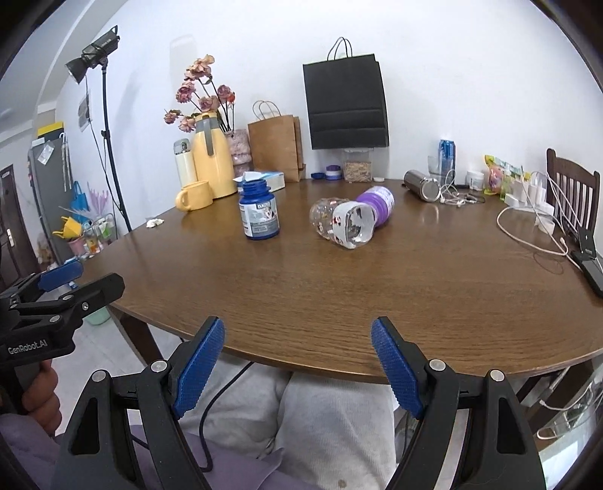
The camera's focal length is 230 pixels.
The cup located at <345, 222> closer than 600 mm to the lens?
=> Yes.
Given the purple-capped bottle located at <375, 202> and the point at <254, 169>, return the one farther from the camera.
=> Of the purple-capped bottle located at <375, 202> and the point at <254, 169>, the one with the larger depth is the point at <254, 169>.
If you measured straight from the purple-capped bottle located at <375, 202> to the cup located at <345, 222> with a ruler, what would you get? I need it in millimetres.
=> The actual distance between the purple-capped bottle located at <375, 202> and the cup located at <345, 222> is close to 90 mm.
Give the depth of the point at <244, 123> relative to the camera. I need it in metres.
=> The point at <244, 123> has a depth from the camera of 0.835 m.
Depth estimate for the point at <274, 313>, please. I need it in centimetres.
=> The distance between the lens and the point at <274, 313> is 23.1 cm.
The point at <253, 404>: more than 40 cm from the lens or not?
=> No.
